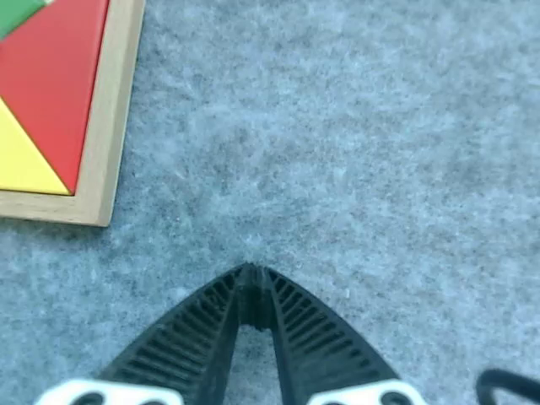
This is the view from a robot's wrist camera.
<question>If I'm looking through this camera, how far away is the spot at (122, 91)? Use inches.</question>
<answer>Approximately 5 in.</answer>
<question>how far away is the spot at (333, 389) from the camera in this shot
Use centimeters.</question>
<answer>8 cm or so.</answer>
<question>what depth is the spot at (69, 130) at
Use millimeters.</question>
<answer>It's about 134 mm away.</answer>
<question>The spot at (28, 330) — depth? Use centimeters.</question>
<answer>It's 13 cm away.</answer>
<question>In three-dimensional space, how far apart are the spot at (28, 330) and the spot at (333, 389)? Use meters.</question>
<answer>They're about 0.11 m apart.</answer>
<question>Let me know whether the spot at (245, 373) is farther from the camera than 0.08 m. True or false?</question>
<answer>true</answer>
